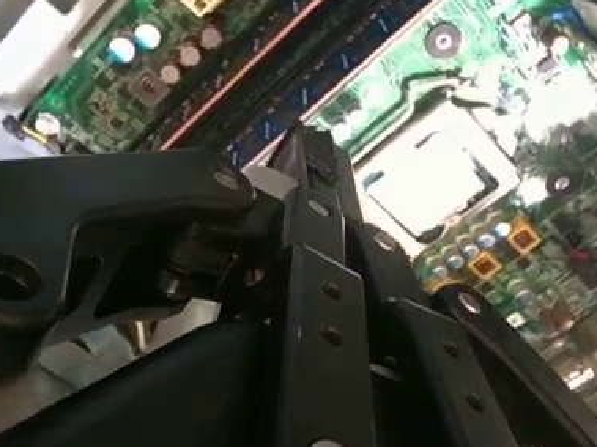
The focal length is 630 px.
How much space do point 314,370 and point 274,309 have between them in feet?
0.049

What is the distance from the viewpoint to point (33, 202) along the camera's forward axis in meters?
0.080

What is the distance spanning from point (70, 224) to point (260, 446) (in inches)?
1.47

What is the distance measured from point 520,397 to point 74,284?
7.2 cm

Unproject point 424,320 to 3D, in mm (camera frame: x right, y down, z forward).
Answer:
(19, 15, 97)

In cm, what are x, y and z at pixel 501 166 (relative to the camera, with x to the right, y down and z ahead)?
(7.4, -2.1, 22.6)

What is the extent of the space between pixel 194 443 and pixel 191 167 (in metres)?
0.053

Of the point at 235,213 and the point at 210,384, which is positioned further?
the point at 235,213

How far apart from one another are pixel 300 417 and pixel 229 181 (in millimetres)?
53

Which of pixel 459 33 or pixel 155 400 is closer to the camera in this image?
pixel 155 400

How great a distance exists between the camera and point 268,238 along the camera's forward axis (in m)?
0.110

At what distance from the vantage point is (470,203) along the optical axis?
234 millimetres

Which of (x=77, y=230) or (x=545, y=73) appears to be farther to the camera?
(x=545, y=73)

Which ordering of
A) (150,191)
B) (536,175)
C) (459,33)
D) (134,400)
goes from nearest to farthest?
(134,400) → (150,191) → (459,33) → (536,175)

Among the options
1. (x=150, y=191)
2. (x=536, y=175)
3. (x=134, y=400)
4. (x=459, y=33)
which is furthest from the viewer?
(x=536, y=175)

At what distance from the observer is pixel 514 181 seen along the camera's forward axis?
0.756ft

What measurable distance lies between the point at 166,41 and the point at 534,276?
174 mm

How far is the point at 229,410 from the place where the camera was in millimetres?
73

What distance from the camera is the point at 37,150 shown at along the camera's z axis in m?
0.232

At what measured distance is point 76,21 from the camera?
0.675 ft

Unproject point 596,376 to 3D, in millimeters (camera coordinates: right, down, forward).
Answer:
(127, 65, 270)

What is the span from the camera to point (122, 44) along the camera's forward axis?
19.4 cm

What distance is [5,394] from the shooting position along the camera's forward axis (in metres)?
0.068
